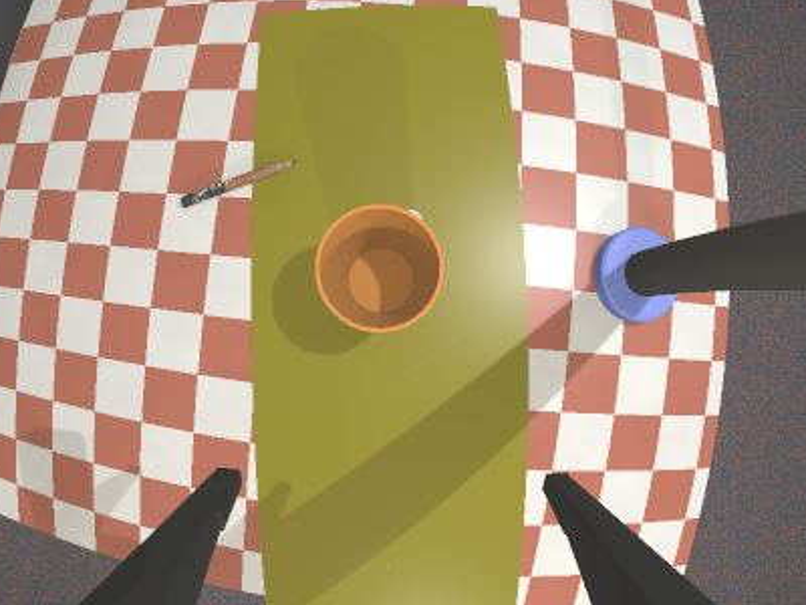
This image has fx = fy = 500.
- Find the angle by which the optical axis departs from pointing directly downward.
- 3 deg.
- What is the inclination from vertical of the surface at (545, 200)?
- 90 deg.
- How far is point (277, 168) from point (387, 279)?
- 144 millimeters.
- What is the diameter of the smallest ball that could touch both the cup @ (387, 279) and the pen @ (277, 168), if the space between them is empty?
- 102 millimeters.
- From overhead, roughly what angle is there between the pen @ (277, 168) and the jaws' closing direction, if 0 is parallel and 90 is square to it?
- 19 deg.
